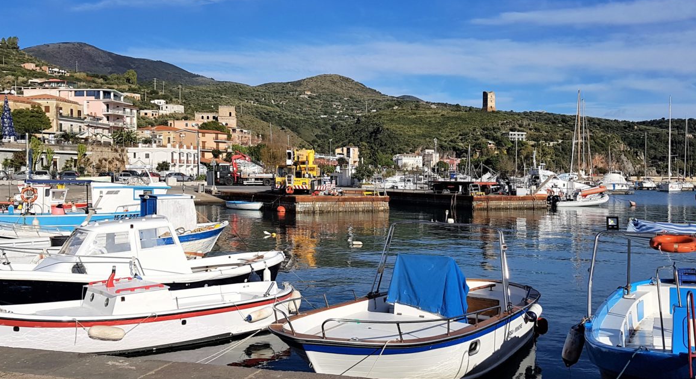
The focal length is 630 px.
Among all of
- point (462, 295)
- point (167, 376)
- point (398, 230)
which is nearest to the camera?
point (167, 376)

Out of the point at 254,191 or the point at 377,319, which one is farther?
the point at 254,191

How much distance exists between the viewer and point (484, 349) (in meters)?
11.1

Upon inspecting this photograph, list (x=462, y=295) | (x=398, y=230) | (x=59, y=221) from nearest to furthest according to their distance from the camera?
(x=462, y=295)
(x=59, y=221)
(x=398, y=230)

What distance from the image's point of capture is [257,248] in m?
31.6

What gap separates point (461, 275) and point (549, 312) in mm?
7345

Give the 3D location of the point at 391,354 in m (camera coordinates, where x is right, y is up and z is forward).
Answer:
(0.67, -2.56, 9.77)

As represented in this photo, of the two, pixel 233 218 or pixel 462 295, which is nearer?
pixel 462 295

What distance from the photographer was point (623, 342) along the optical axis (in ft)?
33.3

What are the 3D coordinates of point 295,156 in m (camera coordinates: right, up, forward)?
(-5.44, 3.40, 65.81)

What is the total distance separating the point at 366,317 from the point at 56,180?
21015mm

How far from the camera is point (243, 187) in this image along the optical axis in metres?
76.0

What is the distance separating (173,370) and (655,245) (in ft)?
24.7

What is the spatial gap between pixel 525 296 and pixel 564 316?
421 centimetres

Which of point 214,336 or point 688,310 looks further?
point 214,336

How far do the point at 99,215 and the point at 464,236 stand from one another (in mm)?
20410

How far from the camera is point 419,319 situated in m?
10.4

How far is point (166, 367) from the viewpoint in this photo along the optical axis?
687 centimetres

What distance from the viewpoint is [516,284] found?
14.5 meters

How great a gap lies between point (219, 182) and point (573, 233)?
158 feet

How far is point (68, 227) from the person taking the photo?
2650cm

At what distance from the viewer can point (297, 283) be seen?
21496 mm

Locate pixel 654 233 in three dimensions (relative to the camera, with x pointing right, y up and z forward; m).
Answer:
(5.71, -0.81, 11.55)
